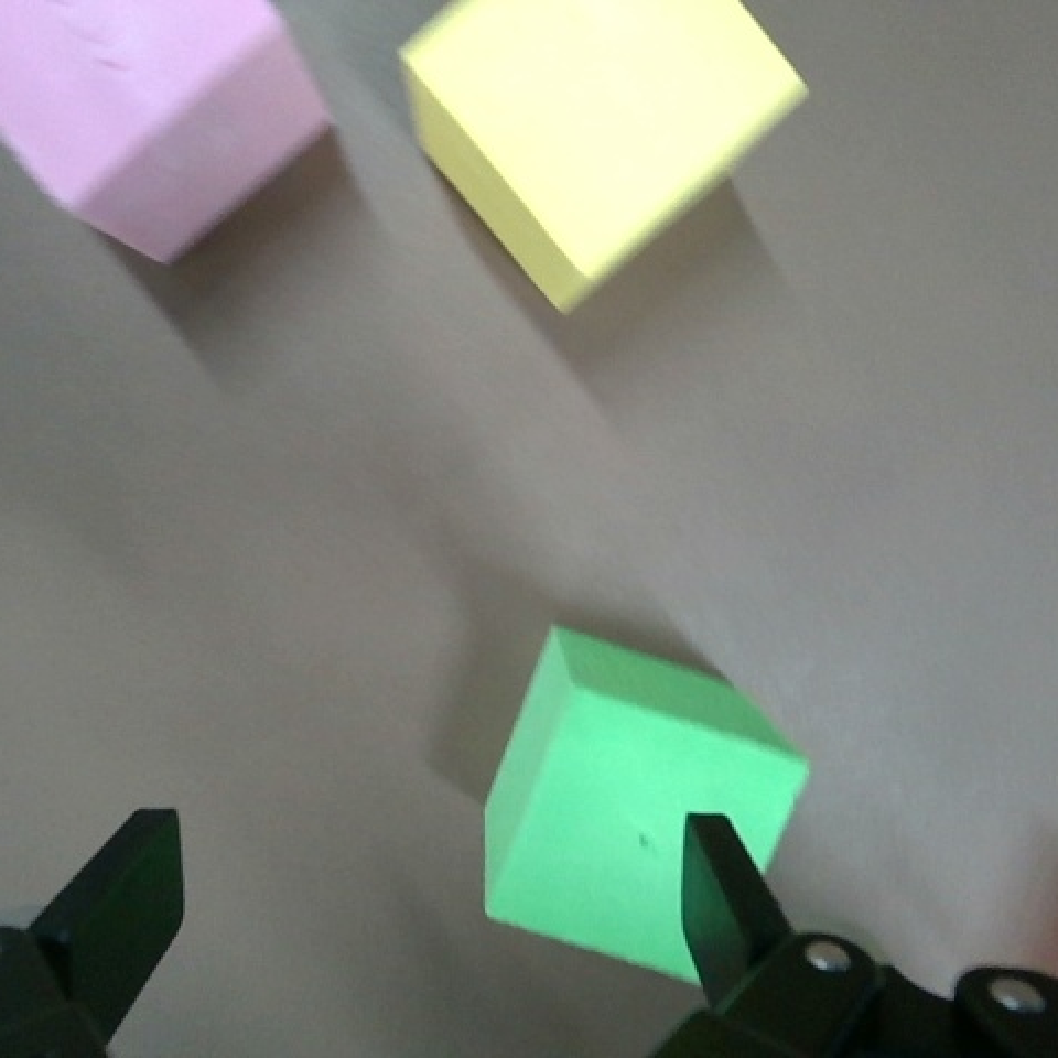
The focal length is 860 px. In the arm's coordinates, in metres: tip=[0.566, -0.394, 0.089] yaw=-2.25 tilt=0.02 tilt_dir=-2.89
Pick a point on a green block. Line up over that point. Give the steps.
Green block: pixel (627, 743)
Where the gripper would land: (447, 713)
Gap right in the picture ≈ 0.044 m
Gap up in the picture ≈ 0.010 m, ignoring height (the point only appears below the landing spot because of the viewpoint)
Picture right, in the arm's axes = (cos(yaw), sin(yaw)) = (cos(-2.25), sin(-2.25)) = (-0.628, -0.778)
Picture up, in the arm's axes = (-sin(yaw), cos(yaw)) = (0.778, -0.628)
Move = gap right * picture right + gap up * picture up = 0.044 * (-0.628, -0.778) + 0.010 * (0.778, -0.628) = (-0.020, -0.041) m
Target = tip + move = (0.566, -0.394) + (-0.020, -0.041) = (0.546, -0.435) m
Distance to move = sqrt((-0.020)^2 + (-0.041)^2) = 0.046 m
Lined up before moving (within 0.02 m)? 0.046 >= 0.02, so no
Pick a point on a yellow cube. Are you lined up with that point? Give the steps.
Yellow cube: pixel (583, 120)
Where the gripper would land: (447, 713)
Gap right in the picture ≈ 0.034 m
Gap up in the picture ≈ 0.149 m
Picture right, in the arm's axes = (cos(yaw), sin(yaw)) = (cos(-2.25), sin(-2.25)) = (-0.628, -0.778)
Picture up, in the arm's axes = (-sin(yaw), cos(yaw)) = (0.778, -0.628)
Move = gap right * picture right + gap up * picture up = 0.034 * (-0.628, -0.778) + 0.149 * (0.778, -0.628) = (0.095, -0.120) m
Target = tip + move = (0.566, -0.394) + (0.095, -0.120) = (0.661, -0.514) m
Distance to move = sqrt(0.095^2 + (-0.120)^2) = 0.153 m
Lined up (within 0.02 m)? 0.153 >= 0.02, so no
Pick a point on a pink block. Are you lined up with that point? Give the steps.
Pink block: pixel (153, 111)
Where the gripper would land: (447, 713)
Gap right in the picture ≈ -0.058 m
Gap up in the picture ≈ 0.153 m
Picture right, in the arm's axes = (cos(yaw), sin(yaw)) = (cos(-2.25), sin(-2.25)) = (-0.628, -0.778)
Picture up, in the arm's axes = (-sin(yaw), cos(yaw)) = (0.778, -0.628)
Move = gap right * picture right + gap up * picture up = -0.058 * (-0.628, -0.778) + 0.153 * (0.778, -0.628) = (0.155, -0.051) m
Target = tip + move = (0.566, -0.394) + (0.155, -0.051) = (0.721, -0.445) m
Distance to move = sqrt(0.155^2 + (-0.051)^2) = 0.163 m
Lined up (within 0.02 m)? 0.163 >= 0.02, so no
